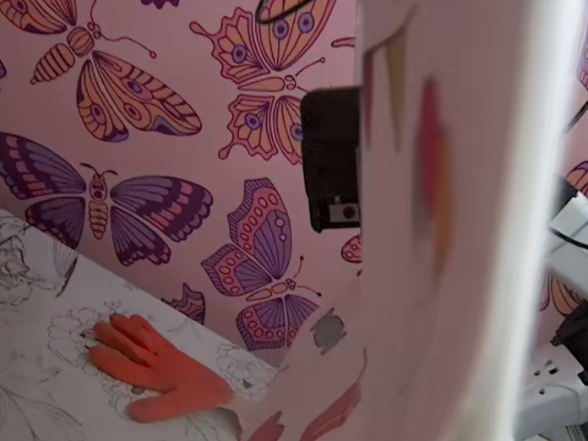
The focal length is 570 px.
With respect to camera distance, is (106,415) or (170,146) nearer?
(106,415)

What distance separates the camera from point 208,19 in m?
0.720

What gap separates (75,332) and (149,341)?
83 millimetres

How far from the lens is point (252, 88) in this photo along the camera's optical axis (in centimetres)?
73.1

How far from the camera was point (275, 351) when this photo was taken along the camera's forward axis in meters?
0.834

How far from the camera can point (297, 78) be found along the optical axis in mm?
717

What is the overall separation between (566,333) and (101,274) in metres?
0.579

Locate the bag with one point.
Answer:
(372, 402)

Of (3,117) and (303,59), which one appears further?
(3,117)

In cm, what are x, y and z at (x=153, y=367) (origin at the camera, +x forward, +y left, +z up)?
(65.9, 16.3, -16.3)

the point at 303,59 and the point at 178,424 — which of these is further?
the point at 303,59

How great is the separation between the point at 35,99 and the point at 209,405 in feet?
1.465

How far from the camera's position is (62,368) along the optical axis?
0.615m

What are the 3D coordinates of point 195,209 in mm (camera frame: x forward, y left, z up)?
(792, 134, 11)

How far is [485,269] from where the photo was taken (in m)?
0.060

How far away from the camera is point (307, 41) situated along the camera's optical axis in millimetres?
703

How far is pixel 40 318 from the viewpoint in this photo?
2.171 feet

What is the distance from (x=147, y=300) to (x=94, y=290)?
69 millimetres
